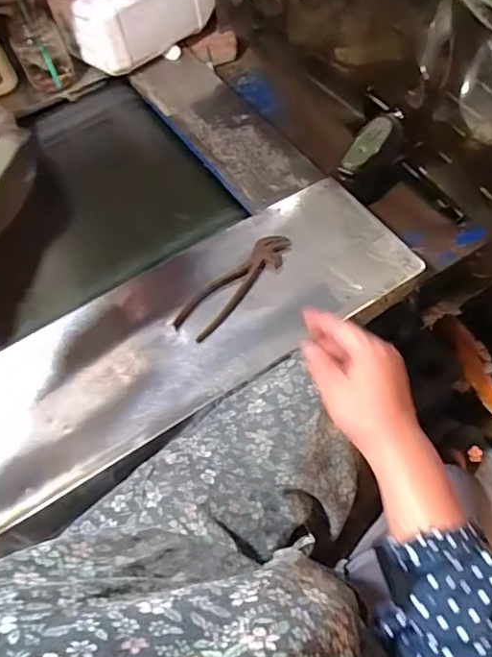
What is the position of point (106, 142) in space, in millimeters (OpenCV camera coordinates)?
(-238, -320, 983)

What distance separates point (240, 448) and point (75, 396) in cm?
23.0

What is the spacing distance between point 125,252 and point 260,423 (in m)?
0.369

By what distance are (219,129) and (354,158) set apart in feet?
0.825

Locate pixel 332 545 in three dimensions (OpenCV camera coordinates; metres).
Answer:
(0.110, 0.273, 0.677)

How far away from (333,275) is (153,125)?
47.2 centimetres

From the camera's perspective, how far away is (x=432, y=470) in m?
0.407

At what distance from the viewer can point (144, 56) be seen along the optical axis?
1057 mm

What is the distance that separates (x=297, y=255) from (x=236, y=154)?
241 mm

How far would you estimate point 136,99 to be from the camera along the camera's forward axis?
103.8 centimetres

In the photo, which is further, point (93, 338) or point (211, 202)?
point (211, 202)

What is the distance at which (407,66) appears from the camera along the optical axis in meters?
1.022

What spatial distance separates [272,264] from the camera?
0.771m

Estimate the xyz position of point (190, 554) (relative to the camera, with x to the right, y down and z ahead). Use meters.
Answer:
(-0.049, 0.204, 0.493)

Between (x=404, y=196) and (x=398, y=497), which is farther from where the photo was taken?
(x=404, y=196)

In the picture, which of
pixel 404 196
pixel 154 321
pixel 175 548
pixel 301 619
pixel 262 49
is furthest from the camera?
pixel 262 49

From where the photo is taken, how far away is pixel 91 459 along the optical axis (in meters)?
0.655

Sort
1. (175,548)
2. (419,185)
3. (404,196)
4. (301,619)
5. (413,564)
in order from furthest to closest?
(419,185) → (404,196) → (175,548) → (413,564) → (301,619)

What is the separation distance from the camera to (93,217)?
0.863 m

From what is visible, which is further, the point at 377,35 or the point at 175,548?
the point at 377,35

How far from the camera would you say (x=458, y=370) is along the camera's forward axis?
1.118 meters

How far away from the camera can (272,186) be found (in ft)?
2.817

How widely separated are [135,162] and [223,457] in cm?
56.3
